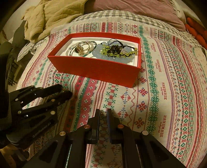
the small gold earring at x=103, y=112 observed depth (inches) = 5
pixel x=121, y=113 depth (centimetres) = 13
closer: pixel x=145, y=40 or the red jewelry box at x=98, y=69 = red jewelry box at x=98, y=69
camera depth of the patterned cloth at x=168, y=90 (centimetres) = 13
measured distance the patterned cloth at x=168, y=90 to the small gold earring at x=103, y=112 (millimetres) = 140
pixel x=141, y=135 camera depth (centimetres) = 6
